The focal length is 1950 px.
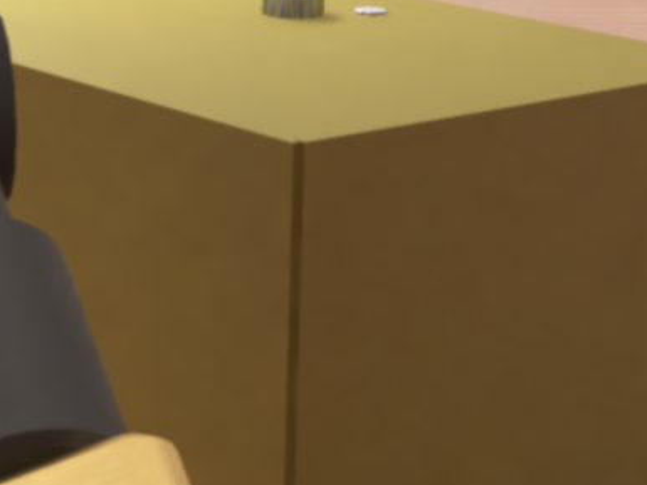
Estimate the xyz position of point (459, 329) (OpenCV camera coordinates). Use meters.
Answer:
(0.063, 0.040, 0.895)

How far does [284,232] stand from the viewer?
81.6 centimetres

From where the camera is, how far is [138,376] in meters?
0.913

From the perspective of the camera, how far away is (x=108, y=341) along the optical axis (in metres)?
0.927

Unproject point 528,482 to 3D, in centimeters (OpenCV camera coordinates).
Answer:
(10.1, 11.8, 95.6)

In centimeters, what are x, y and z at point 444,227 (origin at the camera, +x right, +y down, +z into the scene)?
(5.4, -0.7, 87.2)

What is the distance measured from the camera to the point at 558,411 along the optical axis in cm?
96.0

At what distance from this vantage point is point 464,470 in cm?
92.1

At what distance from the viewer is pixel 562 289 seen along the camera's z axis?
94.0 centimetres

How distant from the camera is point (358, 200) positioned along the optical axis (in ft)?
2.729

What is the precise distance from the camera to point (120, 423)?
47.9 cm

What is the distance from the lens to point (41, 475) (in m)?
0.454
